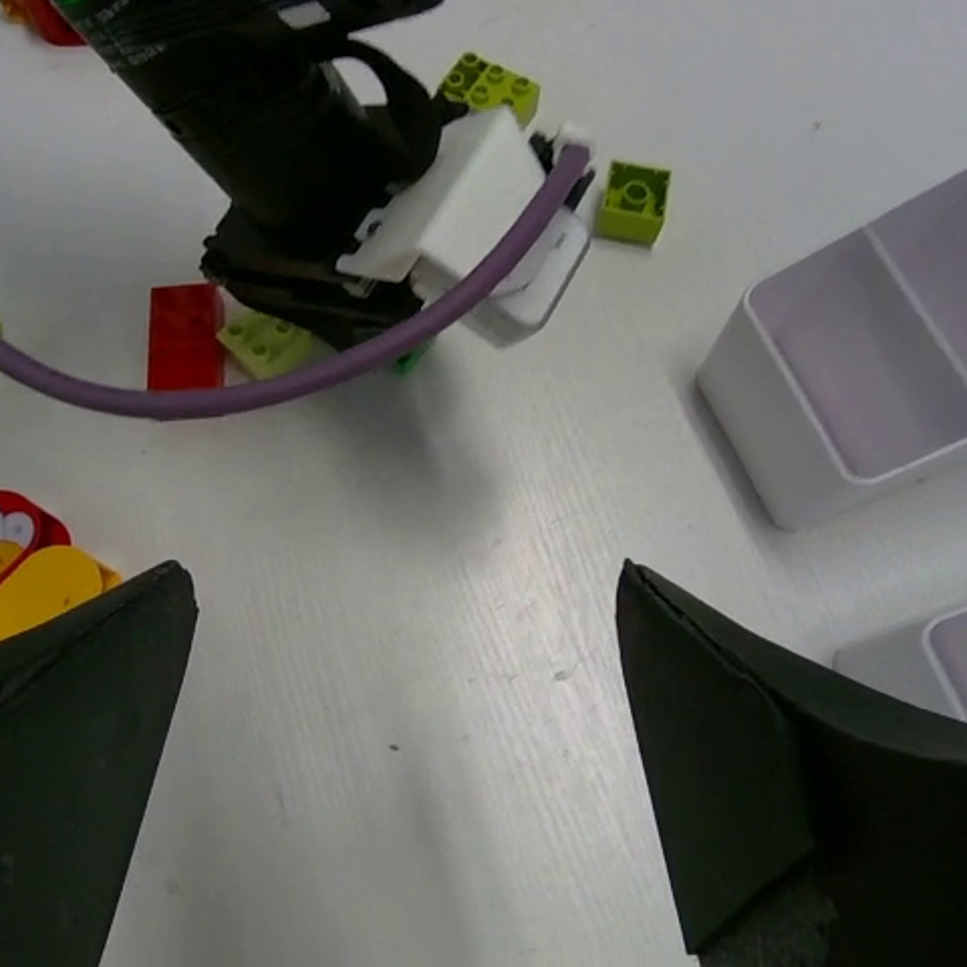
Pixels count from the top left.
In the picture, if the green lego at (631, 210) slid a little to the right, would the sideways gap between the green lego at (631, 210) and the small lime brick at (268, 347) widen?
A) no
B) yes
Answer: B) yes
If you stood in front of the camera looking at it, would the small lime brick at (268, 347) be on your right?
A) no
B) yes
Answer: B) yes
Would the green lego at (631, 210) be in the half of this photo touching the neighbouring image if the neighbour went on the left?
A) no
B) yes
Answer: A) no
